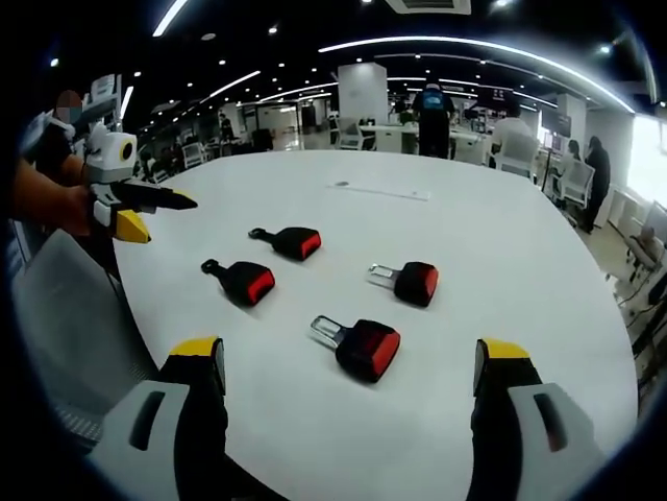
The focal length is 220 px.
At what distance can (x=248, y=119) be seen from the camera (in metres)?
5.182

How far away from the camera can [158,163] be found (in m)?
3.147

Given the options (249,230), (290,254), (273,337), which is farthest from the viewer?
(249,230)

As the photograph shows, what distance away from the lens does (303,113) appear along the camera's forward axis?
5.702m

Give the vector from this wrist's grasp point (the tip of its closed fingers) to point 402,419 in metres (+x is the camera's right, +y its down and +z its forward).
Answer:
(0.049, 0.085, 0.014)

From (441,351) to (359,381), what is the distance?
0.091 meters

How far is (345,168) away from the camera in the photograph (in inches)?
35.31

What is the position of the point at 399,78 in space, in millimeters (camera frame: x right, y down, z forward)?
(1765, -4961, 4992)

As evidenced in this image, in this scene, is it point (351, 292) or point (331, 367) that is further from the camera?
point (351, 292)

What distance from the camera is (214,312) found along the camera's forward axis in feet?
0.837

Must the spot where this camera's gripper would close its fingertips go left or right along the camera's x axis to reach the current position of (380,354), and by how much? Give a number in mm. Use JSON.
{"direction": "right", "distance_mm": 32}

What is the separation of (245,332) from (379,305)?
16.6cm

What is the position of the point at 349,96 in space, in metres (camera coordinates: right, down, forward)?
(0.243, -3.811, 4.699)

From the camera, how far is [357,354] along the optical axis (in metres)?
0.175

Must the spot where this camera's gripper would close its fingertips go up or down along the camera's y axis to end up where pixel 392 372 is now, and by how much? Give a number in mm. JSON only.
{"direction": "down", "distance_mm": 59}

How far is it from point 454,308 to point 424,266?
6.7 centimetres

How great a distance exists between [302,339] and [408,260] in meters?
0.199

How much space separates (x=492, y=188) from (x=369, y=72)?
215.66 inches

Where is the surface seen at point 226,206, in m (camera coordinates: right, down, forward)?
(-0.350, -0.124, 0.610)

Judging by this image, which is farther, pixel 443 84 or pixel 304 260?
pixel 443 84

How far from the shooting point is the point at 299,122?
18.463 feet

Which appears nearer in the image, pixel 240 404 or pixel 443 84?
pixel 240 404

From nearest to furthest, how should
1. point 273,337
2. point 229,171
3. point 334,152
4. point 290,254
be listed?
1. point 273,337
2. point 290,254
3. point 229,171
4. point 334,152

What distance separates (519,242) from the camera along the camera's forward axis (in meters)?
0.351

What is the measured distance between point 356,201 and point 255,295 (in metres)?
0.372

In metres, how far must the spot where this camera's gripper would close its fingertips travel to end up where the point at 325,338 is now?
0.101

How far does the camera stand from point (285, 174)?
2.866 ft
